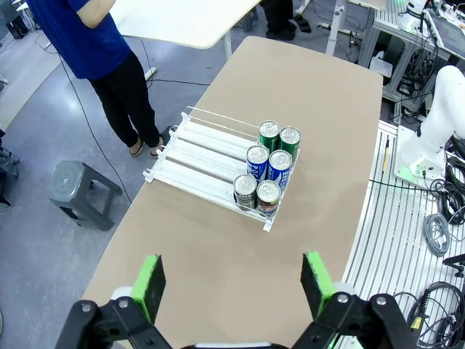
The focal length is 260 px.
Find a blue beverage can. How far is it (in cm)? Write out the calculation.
Position in the image: (257, 153)
Opposite edges: (247, 163), (267, 163)
Size in pixels = 267 - 247 = 20 px
True size ~ 4.5 cm
Depth = focal length * true size / size in pixels = 260 * 4.5 / 20 = 58.5 cm
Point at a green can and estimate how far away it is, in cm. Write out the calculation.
Position in the image: (269, 129)
Opposite edges: (269, 120), (269, 150)
Size in pixels = 150 - 120 = 30 px
True size ~ 7.4 cm
Depth = focal length * true size / size in pixels = 260 * 7.4 / 30 = 64.1 cm
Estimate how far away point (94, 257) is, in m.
1.514
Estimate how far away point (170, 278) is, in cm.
60.8
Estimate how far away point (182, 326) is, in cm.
55.4
